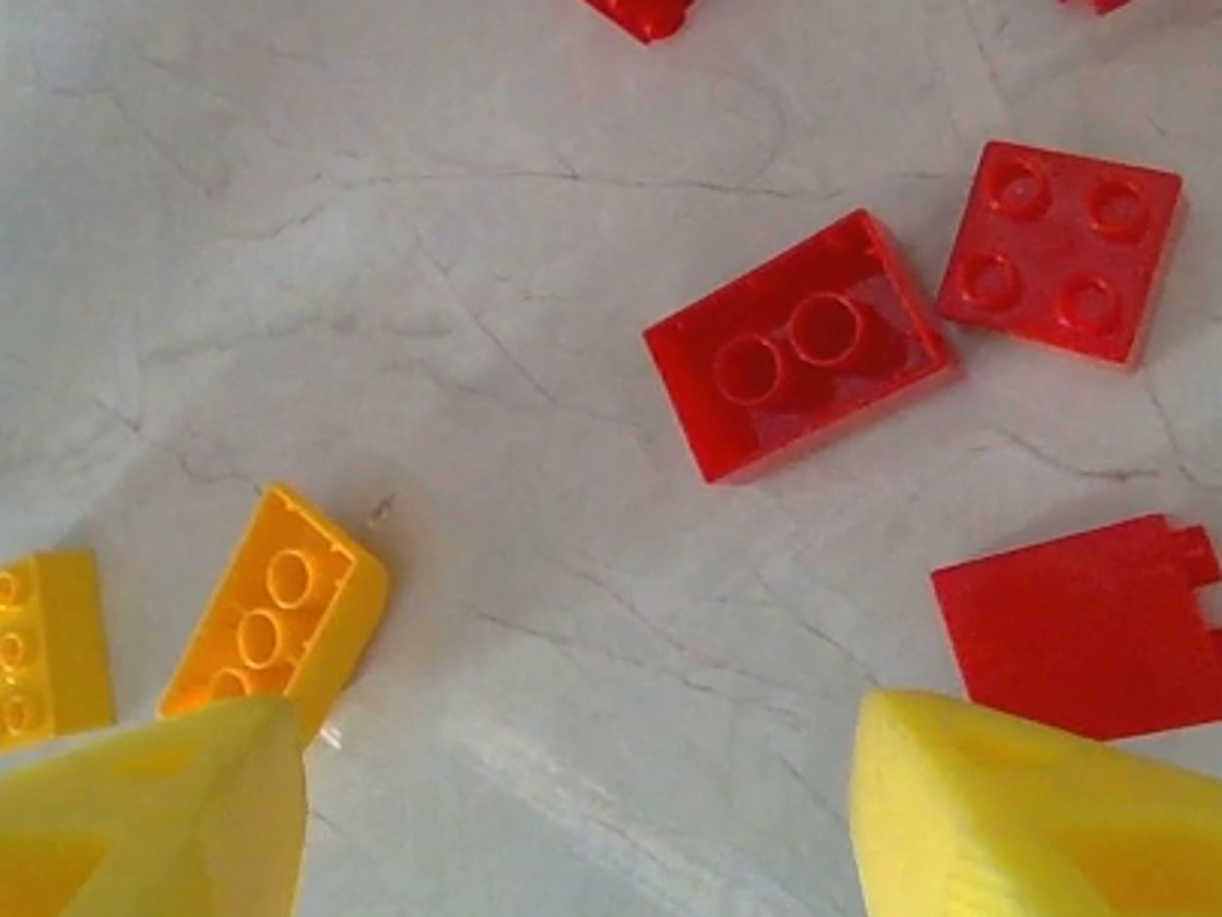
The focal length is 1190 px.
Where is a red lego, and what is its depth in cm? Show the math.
Position in the image: (821, 334)
Edge pixels: (672, 402), (919, 288)
Size in the image = sqrt((919 - 672)**2 + (402 - 288)**2) = 272 px
Physical size ~ 4.9 cm
Distance from the camera = focal length * physical size / size in the image = 1190 * 4.9 / 272 = 21.4 cm
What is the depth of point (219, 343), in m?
0.316
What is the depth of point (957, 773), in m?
0.074
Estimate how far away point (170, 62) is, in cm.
34.3
